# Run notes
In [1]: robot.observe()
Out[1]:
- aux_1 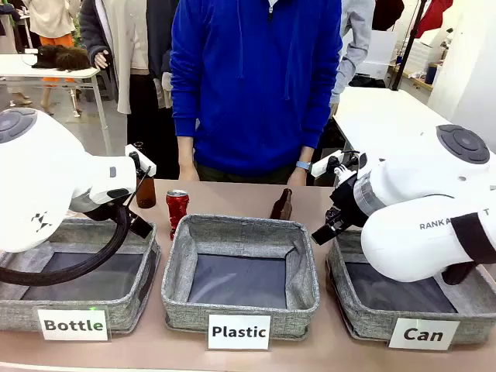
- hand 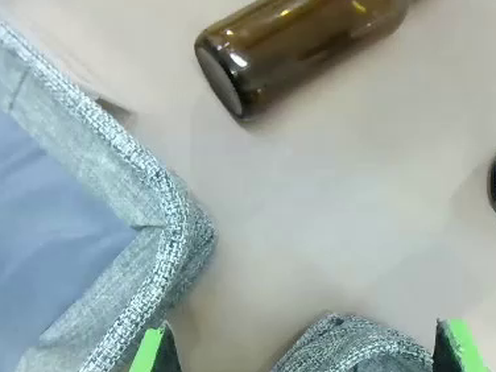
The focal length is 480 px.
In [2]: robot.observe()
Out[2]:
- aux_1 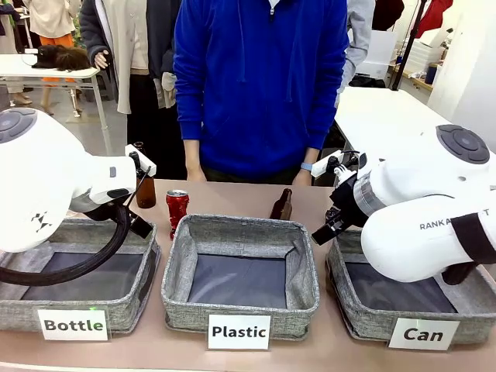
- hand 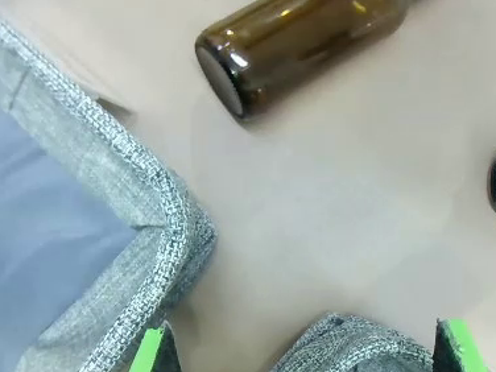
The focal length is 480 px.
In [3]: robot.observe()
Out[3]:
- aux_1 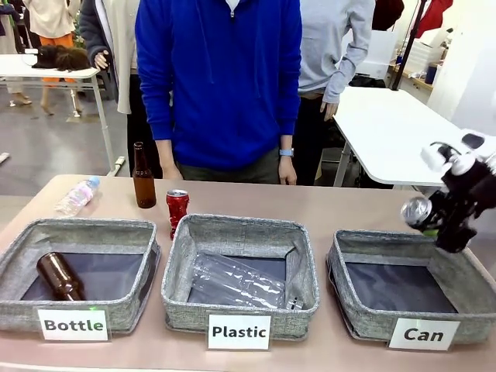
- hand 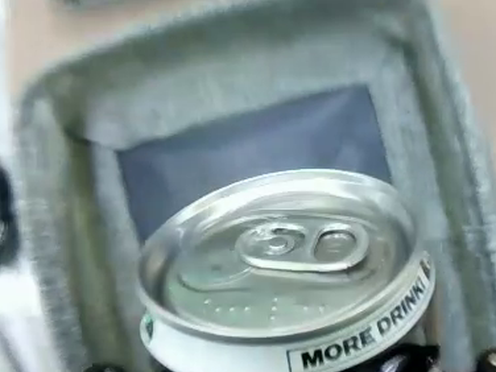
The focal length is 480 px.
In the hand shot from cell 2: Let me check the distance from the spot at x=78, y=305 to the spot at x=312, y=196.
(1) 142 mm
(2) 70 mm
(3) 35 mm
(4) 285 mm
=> (1) 142 mm
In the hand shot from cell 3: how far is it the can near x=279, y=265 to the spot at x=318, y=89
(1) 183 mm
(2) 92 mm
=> (1) 183 mm
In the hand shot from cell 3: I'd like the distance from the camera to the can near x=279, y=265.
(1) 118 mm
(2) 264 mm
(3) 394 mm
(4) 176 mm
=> (1) 118 mm
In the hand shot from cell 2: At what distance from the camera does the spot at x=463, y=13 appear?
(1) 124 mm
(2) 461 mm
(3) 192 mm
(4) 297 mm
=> (4) 297 mm
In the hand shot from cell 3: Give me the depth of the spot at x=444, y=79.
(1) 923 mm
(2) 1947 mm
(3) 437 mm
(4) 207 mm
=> (4) 207 mm
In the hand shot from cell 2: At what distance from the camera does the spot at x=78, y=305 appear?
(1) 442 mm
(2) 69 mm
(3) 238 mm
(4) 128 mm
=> (3) 238 mm
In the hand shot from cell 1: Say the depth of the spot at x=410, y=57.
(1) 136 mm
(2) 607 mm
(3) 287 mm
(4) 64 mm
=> (3) 287 mm
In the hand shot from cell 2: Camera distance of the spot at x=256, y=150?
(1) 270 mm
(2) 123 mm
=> (1) 270 mm
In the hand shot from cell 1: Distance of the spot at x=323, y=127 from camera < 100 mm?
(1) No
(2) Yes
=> (1) No
